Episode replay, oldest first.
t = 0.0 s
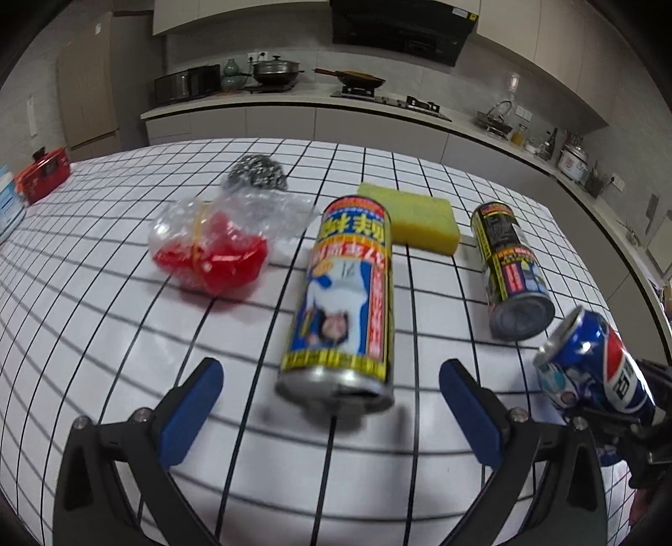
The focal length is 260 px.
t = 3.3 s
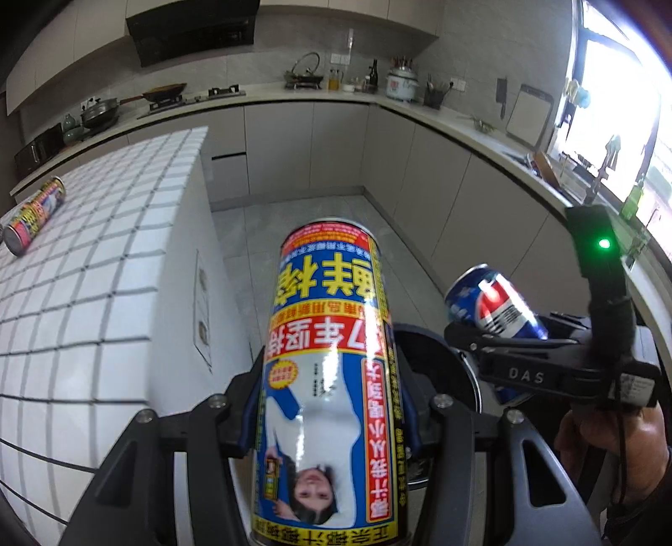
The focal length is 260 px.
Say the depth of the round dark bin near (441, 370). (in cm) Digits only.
37.7
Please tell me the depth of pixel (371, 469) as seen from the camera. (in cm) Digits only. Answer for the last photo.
5.8
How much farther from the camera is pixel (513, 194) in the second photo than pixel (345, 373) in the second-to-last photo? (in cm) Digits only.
64.4
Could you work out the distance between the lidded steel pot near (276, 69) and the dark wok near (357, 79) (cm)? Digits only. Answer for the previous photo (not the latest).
52.6
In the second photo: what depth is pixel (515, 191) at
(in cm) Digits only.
72.2
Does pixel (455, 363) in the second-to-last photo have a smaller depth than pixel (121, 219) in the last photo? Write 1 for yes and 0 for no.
1
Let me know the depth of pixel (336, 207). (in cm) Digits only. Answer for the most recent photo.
183.3
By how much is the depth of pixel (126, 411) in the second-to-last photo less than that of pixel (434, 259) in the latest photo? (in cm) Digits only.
122.3
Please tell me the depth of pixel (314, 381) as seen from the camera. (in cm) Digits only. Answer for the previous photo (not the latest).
9.0
